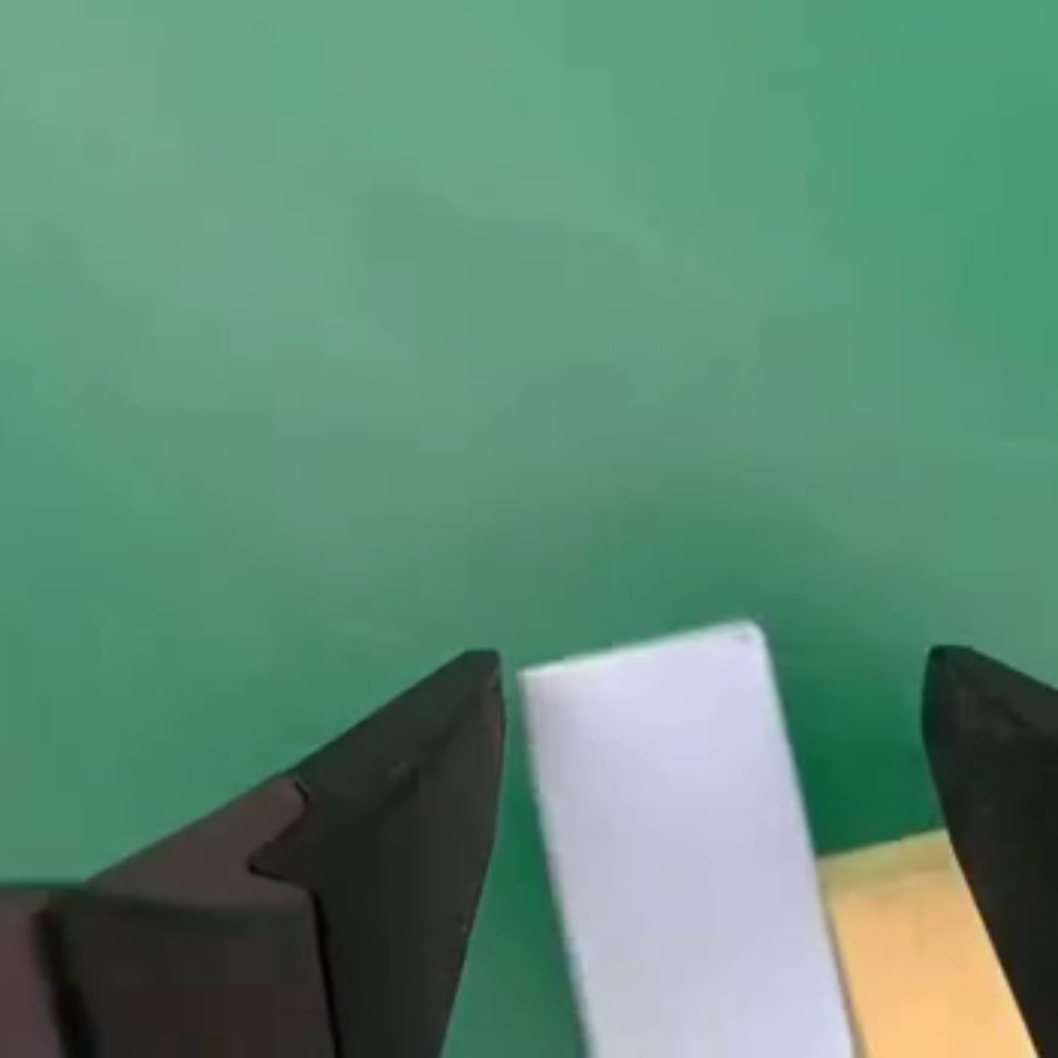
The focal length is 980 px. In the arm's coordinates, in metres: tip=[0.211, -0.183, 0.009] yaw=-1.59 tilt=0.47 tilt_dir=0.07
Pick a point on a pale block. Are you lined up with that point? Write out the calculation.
Pale block: at (658, 818)
Spot straight below the gripper: (710, 686)
Gap right in the image ≈ -0.006 m
Gap up in the image ≈ -0.015 m
Image right, in the arm's axes = (cos(yaw), sin(yaw)) = (cos(-1.59), sin(-1.59)) = (-0.019, -1.000)
Image up, in the arm's axes = (-sin(yaw), cos(yaw)) = (1.000, -0.019)
Move = gap right × image right + gap up × image up = -0.006 × (-0.019, -1.000) + (-0.015) × (1.000, -0.019) = (-0.015, 0.006) m
Goal = tip + move = (0.211, -0.183) + (-0.015, 0.006) = (0.196, -0.177) m
Length of the move = √((-0.015)² + 0.006²) = 0.016 m
Lined up (within 0.02 m)? 0.016 < 0.02, so yes
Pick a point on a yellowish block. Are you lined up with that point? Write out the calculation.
Yellowish block: at (929, 938)
Spot straight below the gripper: (710, 686)
Gap right in the image ≈ 0.025 m
Gap up in the image ≈ -0.029 m
Image right, in the arm's axes = (cos(yaw), sin(yaw)) = (cos(-1.59), sin(-1.59)) = (-0.019, -1.000)
Image up, in the arm's axes = (-sin(yaw), cos(yaw)) = (1.000, -0.019)
Move = gap right × image right + gap up × image up = 0.025 × (-0.019, -1.000) + (-0.029) × (1.000, -0.019) = (-0.029, -0.024) m
Goal = tip + move = (0.211, -0.183) + (-0.029, -0.024) = (0.182, -0.207) m
Length of the move = √((-0.029)² + (-0.024)²) = 0.038 m
Lined up (within 0.02 m)? 0.038 ≥ 0.02, so no
